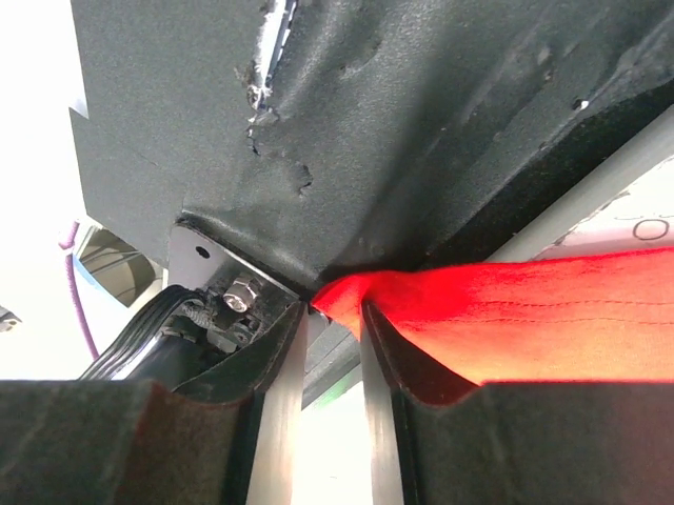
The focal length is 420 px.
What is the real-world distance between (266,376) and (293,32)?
71mm

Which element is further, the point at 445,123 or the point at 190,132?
the point at 190,132

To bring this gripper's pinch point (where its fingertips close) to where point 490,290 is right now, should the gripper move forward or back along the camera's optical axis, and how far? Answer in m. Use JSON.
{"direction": "back", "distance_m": 0.045}

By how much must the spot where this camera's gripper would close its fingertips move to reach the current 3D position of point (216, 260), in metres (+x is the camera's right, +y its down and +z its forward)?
(-0.046, -0.018, 0.011)

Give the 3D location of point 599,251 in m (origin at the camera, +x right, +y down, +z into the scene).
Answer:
(0.058, -0.001, 0.091)

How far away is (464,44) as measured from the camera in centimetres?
7.5

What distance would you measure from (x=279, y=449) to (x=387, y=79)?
7.9 cm

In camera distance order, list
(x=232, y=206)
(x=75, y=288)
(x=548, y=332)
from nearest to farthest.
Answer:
(x=548, y=332) → (x=232, y=206) → (x=75, y=288)

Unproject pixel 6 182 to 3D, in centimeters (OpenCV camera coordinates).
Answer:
(-16.0, -3.6, 19.8)

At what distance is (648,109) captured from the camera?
0.07 m

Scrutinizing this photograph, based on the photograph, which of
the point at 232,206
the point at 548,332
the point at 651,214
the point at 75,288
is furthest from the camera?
the point at 75,288

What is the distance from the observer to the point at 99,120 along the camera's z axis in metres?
0.13

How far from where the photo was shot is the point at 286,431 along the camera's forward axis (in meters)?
0.09

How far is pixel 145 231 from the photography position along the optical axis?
173 mm

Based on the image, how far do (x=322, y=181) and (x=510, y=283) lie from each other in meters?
0.06

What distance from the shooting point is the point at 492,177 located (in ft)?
0.30

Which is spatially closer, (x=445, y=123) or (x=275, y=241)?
(x=445, y=123)

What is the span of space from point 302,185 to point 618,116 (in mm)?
75

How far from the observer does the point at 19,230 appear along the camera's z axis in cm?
23.8

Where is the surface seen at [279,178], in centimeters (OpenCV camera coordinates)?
(-1.7, -2.3, 11.9)

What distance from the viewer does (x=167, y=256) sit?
0.18 m

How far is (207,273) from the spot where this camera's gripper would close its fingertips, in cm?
5.7

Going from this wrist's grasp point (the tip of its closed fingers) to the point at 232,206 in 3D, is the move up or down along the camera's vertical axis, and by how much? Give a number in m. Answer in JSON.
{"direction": "up", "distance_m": 0.036}

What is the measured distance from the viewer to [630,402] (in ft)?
0.11

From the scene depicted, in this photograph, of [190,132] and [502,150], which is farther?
[190,132]

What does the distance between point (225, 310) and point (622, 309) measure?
0.491 ft
